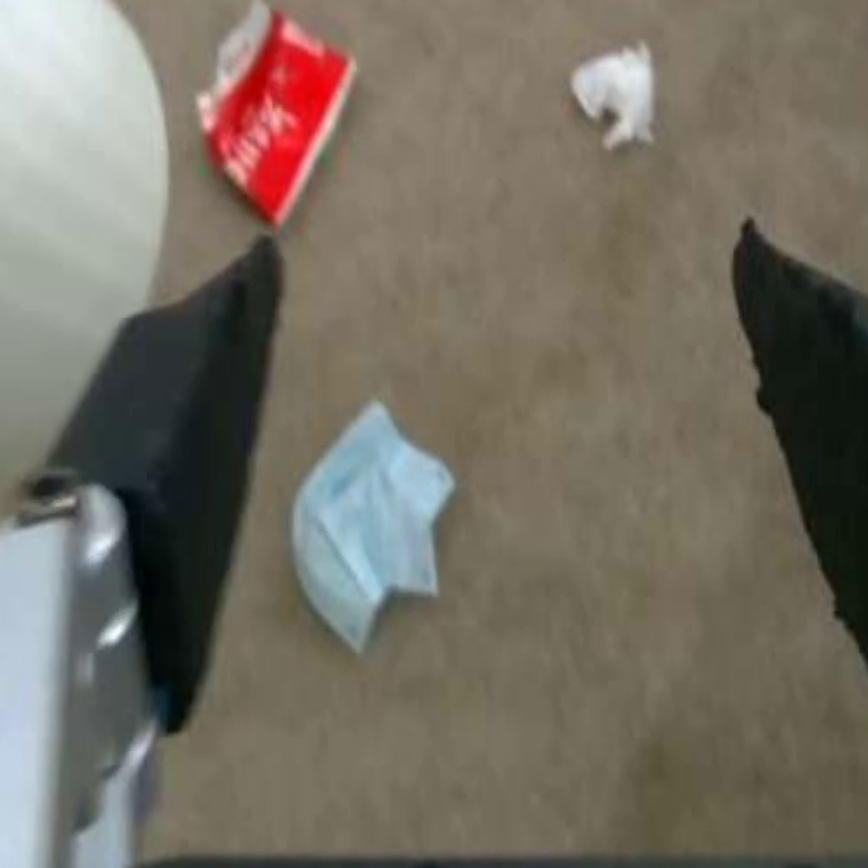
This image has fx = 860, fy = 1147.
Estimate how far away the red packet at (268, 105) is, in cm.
71.8
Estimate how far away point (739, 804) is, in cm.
50.4
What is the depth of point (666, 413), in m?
0.641
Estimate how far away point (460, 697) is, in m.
0.518
